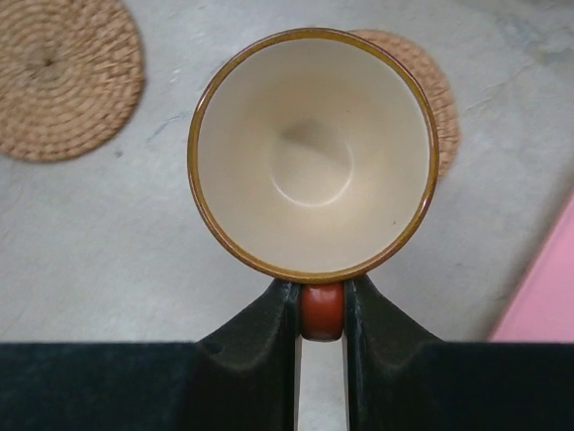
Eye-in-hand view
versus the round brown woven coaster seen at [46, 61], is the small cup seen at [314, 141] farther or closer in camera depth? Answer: Closer
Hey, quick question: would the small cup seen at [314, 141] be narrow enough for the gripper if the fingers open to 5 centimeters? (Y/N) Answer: N
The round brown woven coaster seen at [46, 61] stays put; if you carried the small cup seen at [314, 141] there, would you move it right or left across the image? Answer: Left
